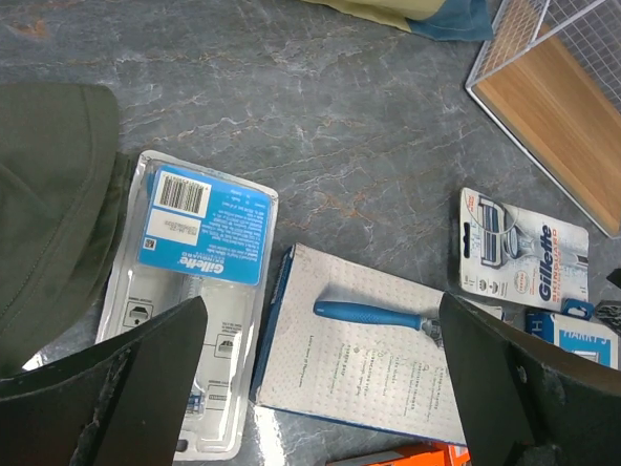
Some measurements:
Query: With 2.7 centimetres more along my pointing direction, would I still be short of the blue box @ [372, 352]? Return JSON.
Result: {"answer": true}
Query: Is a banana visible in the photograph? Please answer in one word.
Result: No
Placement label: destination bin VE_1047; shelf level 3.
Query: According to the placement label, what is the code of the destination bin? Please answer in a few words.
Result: Bin VE_1047
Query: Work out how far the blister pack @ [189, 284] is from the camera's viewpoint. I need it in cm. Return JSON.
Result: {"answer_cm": 27.8}
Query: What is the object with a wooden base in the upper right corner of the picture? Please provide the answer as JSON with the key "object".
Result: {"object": "wire basket"}
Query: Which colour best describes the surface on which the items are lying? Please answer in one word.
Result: Grey
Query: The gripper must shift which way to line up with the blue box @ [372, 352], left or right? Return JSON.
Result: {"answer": "right"}
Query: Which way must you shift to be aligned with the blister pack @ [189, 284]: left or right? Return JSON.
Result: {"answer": "left"}
